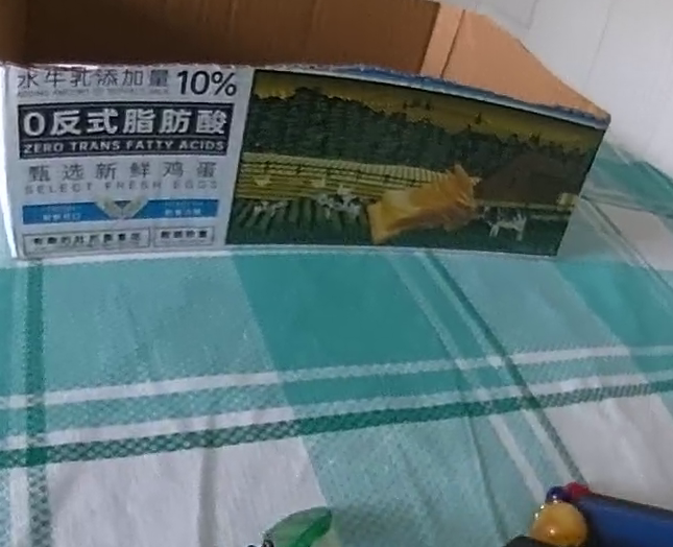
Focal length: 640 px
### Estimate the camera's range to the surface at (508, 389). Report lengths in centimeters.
23.5 cm

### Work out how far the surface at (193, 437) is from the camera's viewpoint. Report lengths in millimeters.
177 mm

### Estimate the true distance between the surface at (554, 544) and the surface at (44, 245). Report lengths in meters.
0.205 m

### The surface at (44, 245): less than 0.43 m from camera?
yes

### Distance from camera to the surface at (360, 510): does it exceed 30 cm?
no

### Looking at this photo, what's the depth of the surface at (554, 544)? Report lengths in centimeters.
16.5 cm

